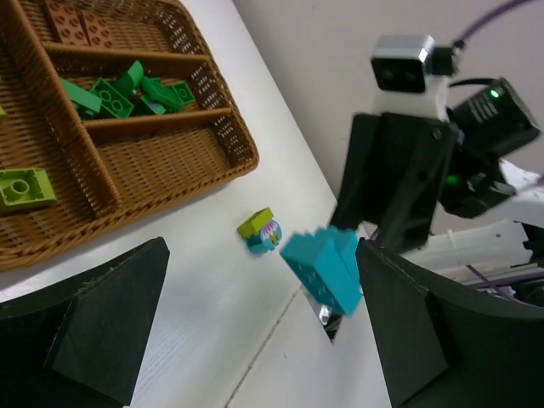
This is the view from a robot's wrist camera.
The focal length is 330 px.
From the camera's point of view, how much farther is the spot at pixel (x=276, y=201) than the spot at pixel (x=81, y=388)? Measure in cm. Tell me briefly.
The spot at pixel (x=276, y=201) is farther by 56.9 cm.
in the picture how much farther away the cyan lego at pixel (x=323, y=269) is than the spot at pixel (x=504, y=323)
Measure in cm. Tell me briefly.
Roughly 14.9 cm farther from the camera.
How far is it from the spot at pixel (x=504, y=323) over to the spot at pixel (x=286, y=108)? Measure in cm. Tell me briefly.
About 82.2 cm, straight-line.
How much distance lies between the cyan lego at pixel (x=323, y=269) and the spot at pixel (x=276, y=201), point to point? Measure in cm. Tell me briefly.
Estimated: 45.1 cm.
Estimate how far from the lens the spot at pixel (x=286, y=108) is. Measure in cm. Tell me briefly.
83.6 cm, roughly.
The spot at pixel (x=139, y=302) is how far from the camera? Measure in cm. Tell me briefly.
The depth is 12.0 cm.
